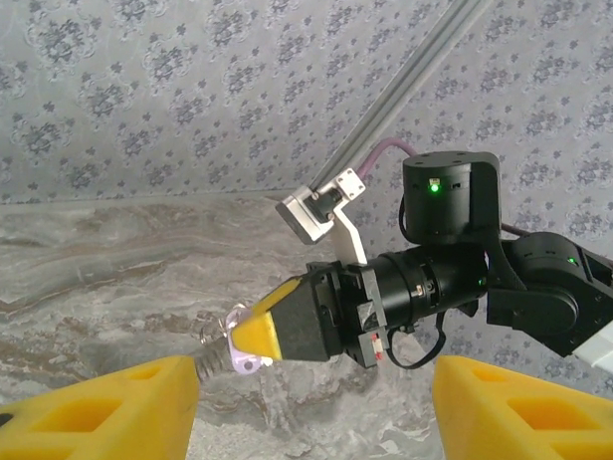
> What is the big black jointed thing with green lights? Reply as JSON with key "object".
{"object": "robot arm"}
> camera to the spot at column 177, row 333 distance pls
In centimeters, please.
The camera is 51.0 cm from the spot at column 177, row 333.
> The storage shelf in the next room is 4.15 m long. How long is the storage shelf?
The storage shelf is 4.15 m long.
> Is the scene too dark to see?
No, it's well lit.
> I'd like the distance from the camera to the spot at column 240, row 367. In centimeters, please.
28.2 cm from the camera.
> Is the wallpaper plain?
No, it's floral.
